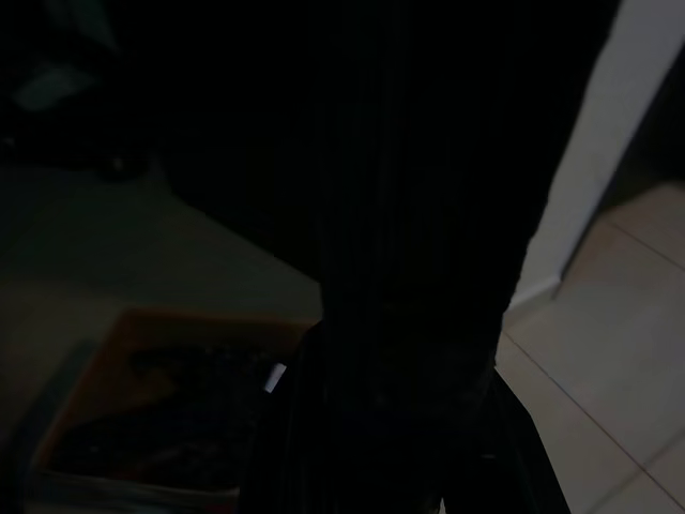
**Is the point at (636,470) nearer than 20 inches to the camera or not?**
no

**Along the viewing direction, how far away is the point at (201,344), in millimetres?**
I'd estimate 764 millimetres.

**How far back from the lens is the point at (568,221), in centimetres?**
Estimated at 79.3 centimetres.

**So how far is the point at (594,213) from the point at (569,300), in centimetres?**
~23.7 centimetres

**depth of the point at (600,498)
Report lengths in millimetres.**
Somewhere near 704 millimetres.

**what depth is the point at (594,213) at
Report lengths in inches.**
Depth: 32.5 inches.

